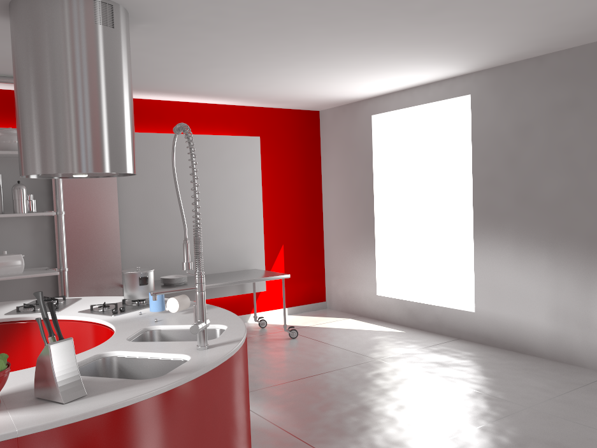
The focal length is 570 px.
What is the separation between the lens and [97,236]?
5451 mm

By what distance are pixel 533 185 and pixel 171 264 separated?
362cm

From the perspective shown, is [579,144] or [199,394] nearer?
[199,394]

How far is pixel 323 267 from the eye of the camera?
747 centimetres

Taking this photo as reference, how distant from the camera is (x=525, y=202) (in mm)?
5002

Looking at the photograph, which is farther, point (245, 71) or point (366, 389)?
point (245, 71)

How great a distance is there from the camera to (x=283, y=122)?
7079 mm

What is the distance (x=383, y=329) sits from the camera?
244 inches

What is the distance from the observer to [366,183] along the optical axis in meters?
6.72

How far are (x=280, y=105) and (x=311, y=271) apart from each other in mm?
2157

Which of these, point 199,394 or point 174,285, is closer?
point 199,394

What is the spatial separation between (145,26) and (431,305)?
398 cm

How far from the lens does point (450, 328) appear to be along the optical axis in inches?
228

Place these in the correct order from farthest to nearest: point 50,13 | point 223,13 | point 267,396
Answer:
1. point 267,396
2. point 223,13
3. point 50,13

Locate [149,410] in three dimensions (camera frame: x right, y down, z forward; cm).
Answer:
(-47, 59, 177)

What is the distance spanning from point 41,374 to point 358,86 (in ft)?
15.6

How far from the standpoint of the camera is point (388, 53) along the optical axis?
4530mm

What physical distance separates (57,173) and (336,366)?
2897mm

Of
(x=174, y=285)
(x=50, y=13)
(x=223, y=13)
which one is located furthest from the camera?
(x=174, y=285)

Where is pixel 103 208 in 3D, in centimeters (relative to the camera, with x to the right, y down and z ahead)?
(-190, -15, 548)

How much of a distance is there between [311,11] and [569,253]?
2933 mm

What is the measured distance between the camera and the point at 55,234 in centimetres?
524

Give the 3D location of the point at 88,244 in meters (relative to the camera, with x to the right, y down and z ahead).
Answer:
(-2.02, 0.20, 5.40)
